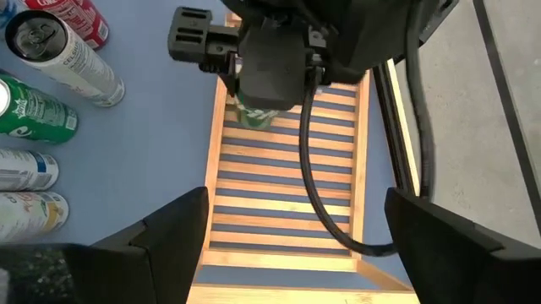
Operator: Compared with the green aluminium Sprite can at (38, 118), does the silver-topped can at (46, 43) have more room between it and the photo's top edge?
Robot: no
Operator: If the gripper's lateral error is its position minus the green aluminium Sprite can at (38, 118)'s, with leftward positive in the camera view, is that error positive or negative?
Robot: negative
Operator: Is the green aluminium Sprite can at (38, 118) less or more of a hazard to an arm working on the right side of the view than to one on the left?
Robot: less
